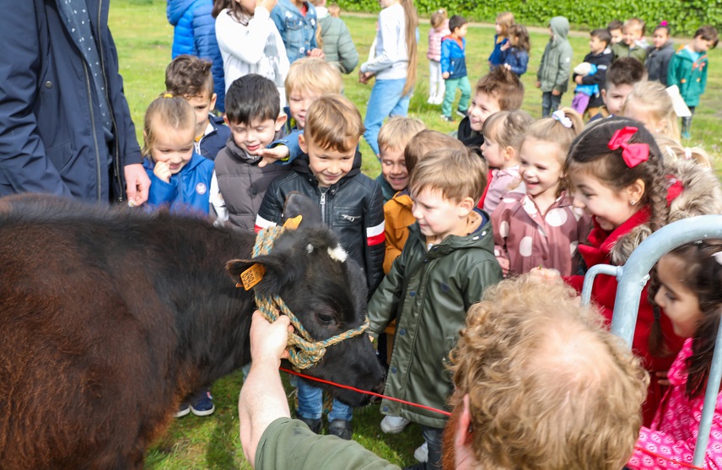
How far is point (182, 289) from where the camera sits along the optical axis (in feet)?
9.27

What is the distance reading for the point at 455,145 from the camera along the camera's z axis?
4328 mm

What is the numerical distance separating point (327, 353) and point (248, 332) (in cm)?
41

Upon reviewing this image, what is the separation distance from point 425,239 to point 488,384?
2.17 m

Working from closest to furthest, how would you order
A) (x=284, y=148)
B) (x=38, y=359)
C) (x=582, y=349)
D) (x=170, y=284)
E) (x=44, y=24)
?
(x=582, y=349), (x=38, y=359), (x=170, y=284), (x=44, y=24), (x=284, y=148)

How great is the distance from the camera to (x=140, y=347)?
8.44ft

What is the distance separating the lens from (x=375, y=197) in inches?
159

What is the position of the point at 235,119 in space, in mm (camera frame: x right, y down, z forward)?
(-876, -808, 4320)

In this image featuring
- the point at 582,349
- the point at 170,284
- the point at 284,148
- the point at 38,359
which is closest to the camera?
the point at 582,349

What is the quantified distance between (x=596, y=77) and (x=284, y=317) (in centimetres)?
1064

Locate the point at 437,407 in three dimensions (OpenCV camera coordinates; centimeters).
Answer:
(43, 97, 348)

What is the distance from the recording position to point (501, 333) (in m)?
1.60

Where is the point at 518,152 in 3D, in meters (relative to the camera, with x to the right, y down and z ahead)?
(1.19, -0.62, 4.67)

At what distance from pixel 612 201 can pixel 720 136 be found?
12085 millimetres

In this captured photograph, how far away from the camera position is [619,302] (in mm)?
2248

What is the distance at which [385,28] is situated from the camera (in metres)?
8.53

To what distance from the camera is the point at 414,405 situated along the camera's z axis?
10.4ft

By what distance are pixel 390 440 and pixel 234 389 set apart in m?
1.27

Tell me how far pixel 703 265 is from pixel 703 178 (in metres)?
1.02

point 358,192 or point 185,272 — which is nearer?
point 185,272

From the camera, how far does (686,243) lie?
7.36ft

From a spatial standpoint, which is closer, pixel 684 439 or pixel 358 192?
pixel 684 439

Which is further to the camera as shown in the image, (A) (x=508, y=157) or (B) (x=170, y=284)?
(A) (x=508, y=157)
